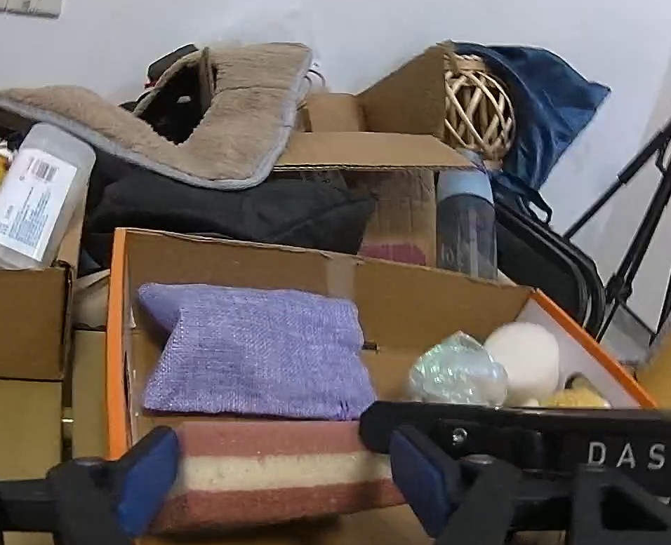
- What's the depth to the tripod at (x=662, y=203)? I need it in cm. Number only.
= 93.4
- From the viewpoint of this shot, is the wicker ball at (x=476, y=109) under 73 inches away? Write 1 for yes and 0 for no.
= 1
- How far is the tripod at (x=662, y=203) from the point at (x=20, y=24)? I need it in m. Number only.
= 1.205
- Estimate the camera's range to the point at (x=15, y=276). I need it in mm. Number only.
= 207
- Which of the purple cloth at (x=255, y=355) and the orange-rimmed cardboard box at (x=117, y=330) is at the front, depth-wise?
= orange-rimmed cardboard box
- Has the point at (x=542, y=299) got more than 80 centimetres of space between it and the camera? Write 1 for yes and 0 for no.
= 0
